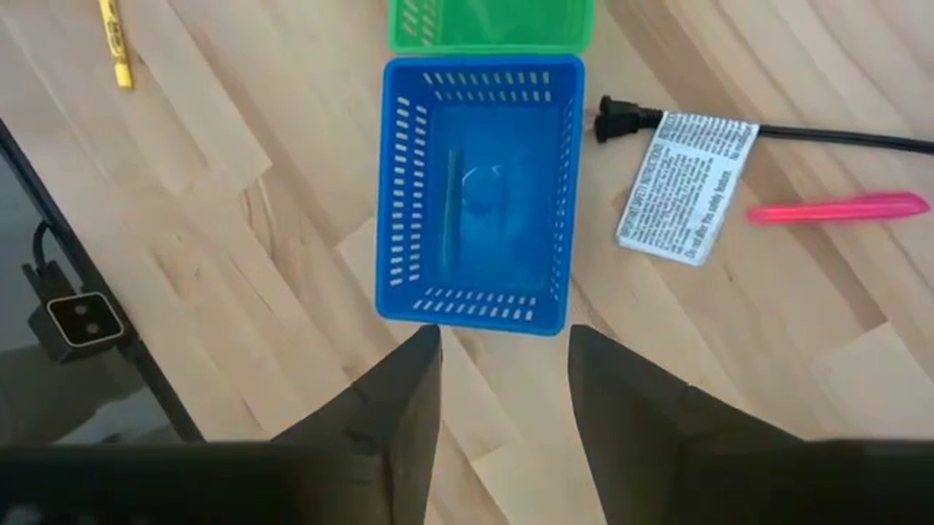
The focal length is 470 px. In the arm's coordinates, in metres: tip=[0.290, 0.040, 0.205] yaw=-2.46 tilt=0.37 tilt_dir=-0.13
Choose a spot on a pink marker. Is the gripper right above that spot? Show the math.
Pink marker: at (838, 209)
Where the gripper would land: (557, 271)
Offset right in the picture ≈ 0.158 m
Offset up in the picture ≈ 0.036 m
Picture right, in the arm's axes = (cos(yaw), sin(yaw)) = (cos(-2.46), sin(-2.46)) = (-0.777, -0.630)
Picture up, in the arm's axes = (-sin(yaw), cos(yaw)) = (0.630, -0.777)
Move = offset right · picture right + offset up · picture up = 0.158 · (-0.777, -0.630) + 0.036 · (0.630, -0.777) = (-0.100, -0.128) m
New position = tip + move = (0.290, 0.040) + (-0.100, -0.128) = (0.190, -0.088) m
Length of the move = √((-0.100)² + (-0.128)²) = 0.162 m
Lined up (within 0.02 m)? 0.162 ≥ 0.02, so no
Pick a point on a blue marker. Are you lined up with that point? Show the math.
Blue marker: at (451, 197)
Where the gripper would land: (557, 271)
Offset right in the picture ≈ -0.077 m
Offset up in the picture ≈ 0.045 m
Picture right, in the arm's axes = (cos(yaw), sin(yaw)) = (cos(-2.46), sin(-2.46)) = (-0.777, -0.630)
Picture up, in the arm's axes = (-sin(yaw), cos(yaw)) = (0.630, -0.777)
Move = offset right · picture right + offset up · picture up = -0.077 · (-0.777, -0.630) + 0.045 · (0.630, -0.777) = (0.088, 0.014) m
New position = tip + move = (0.290, 0.040) + (0.088, 0.014) = (0.378, 0.054) m
Length of the move = √(0.088² + 0.014²) = 0.089 m
Lined up (within 0.02 m)? 0.089 ≥ 0.02, so no
